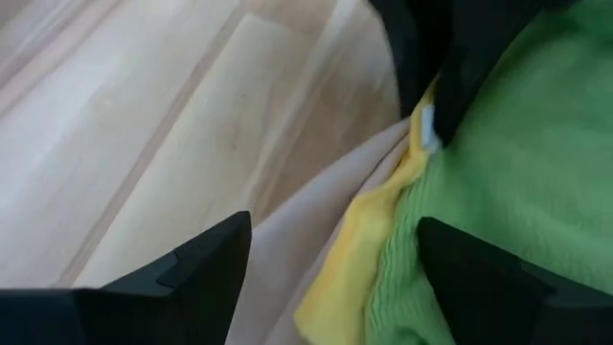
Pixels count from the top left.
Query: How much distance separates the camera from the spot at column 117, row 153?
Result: around 13.8 centimetres
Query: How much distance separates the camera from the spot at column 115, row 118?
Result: around 14.3 centimetres
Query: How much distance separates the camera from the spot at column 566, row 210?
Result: around 10.9 centimetres
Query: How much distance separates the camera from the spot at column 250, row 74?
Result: around 15.6 centimetres
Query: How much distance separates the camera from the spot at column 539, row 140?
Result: around 12.1 centimetres
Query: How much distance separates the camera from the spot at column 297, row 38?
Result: around 16.5 centimetres
